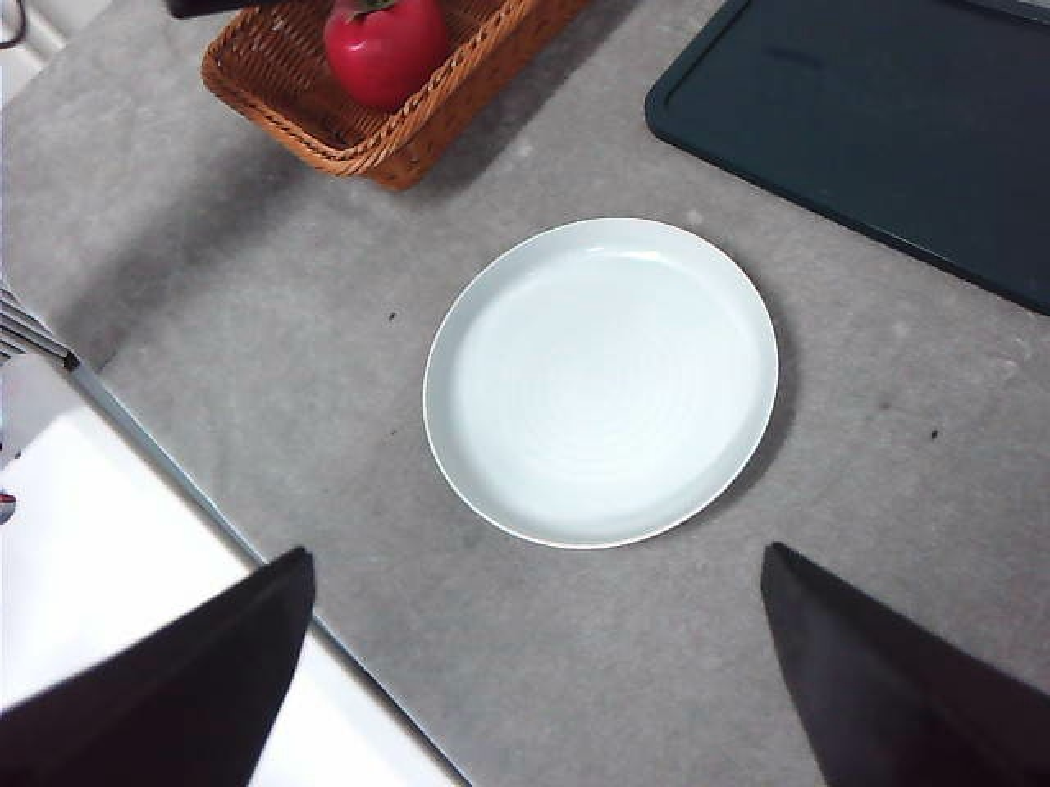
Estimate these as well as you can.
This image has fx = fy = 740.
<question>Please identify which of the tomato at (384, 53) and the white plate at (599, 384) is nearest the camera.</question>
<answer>The white plate.</answer>
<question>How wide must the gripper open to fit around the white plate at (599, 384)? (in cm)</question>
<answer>18.5 cm.</answer>
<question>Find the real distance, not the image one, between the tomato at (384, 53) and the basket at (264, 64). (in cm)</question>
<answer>11.9 cm.</answer>
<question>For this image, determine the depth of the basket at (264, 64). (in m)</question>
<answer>0.528 m.</answer>
